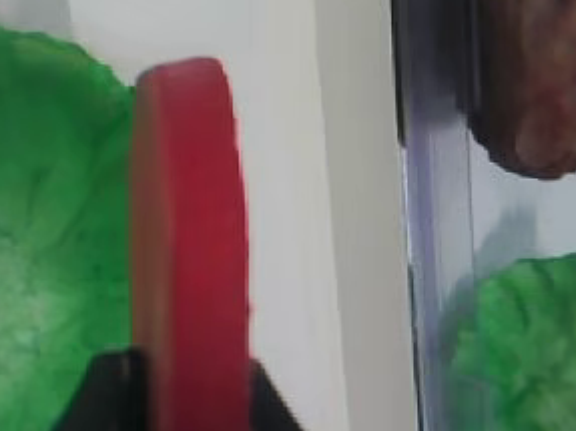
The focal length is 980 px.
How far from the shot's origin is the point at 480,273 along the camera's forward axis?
1.105ft

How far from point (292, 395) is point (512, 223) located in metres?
0.10

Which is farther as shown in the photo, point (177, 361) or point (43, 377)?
point (43, 377)

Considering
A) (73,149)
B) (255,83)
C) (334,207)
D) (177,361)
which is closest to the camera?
(177,361)

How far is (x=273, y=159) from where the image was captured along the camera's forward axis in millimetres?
283

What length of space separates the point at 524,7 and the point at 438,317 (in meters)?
0.12

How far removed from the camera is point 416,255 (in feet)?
0.98

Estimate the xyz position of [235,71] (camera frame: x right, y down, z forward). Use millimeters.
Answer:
(-14, -40, 269)

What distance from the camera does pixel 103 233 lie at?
0.786 ft

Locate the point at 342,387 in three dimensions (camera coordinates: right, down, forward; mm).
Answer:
(17, 54, 316)

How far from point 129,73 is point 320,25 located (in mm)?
59

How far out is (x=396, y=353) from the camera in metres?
0.30

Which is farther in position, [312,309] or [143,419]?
[312,309]

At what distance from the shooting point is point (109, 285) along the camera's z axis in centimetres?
24.3

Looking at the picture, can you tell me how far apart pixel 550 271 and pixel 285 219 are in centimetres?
8.8

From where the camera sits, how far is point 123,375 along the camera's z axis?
0.11 metres

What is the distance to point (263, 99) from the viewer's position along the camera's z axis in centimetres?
27.6

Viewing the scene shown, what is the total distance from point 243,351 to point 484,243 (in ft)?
0.84

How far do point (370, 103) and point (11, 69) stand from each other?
0.10 m

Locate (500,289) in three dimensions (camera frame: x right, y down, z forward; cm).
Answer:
(6.7, 2.3, 32.8)

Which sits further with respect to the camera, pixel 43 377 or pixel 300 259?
pixel 300 259

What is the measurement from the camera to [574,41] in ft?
0.75

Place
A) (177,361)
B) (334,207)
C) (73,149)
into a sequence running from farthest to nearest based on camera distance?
(334,207) > (73,149) > (177,361)
